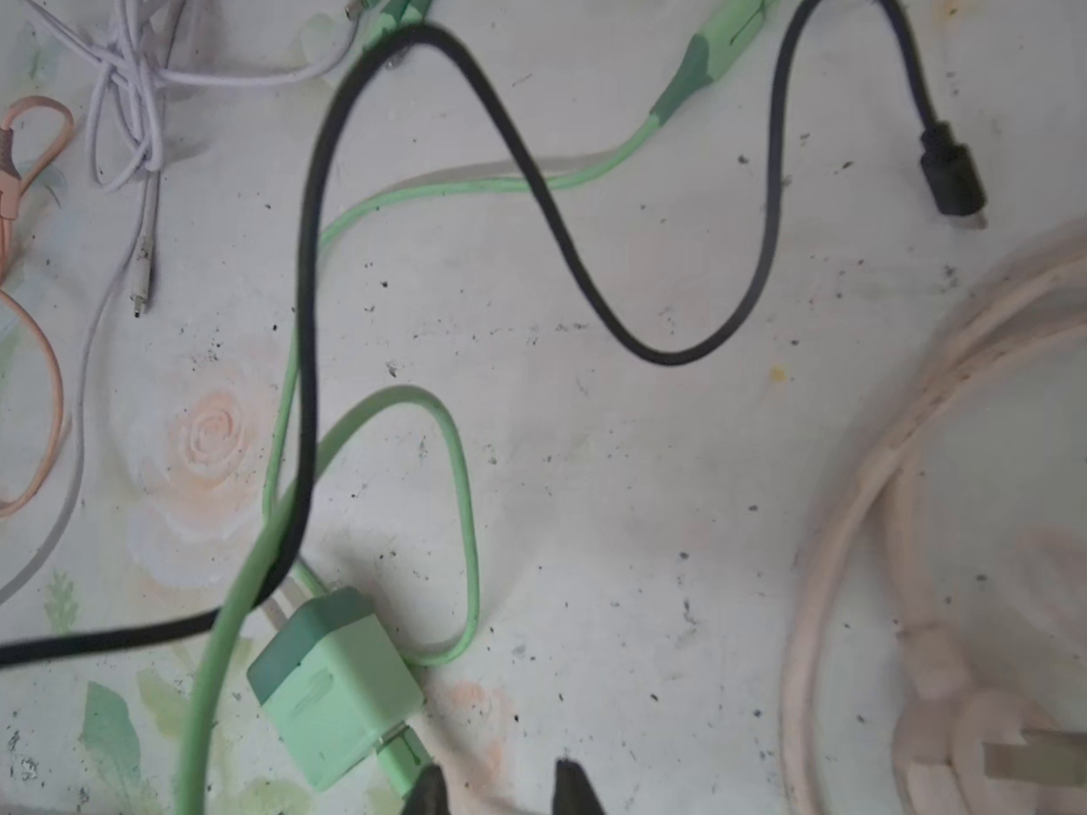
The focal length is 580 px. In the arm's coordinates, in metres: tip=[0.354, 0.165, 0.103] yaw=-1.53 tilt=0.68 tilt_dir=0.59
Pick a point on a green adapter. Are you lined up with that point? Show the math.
Green adapter: at (334, 690)
Going straight down, the gripper lands at: (607, 669)
Offset right in the picture: about -0.077 m
Offset up in the picture: about -0.006 m
Picture right, in the arm's axes = (cos(yaw), sin(yaw)) = (cos(-1.53), sin(-1.53)) = (0.041, -0.999)
Picture up, in the arm's axes = (-sin(yaw), cos(yaw)) = (0.999, 0.041)
Move = offset right * picture right + offset up * picture up = -0.077 * (0.041, -0.999) + (-0.006) * (0.999, 0.041) = (-0.009, 0.077) m
Goal = tip + move = (0.354, 0.165) + (-0.009, 0.077) = (0.345, 0.242) m
Distance to move = sqrt((-0.009)^2 + 0.077^2) = 0.078 m
Lined up (within 0.02 m)? 0.078 >= 0.02, so no
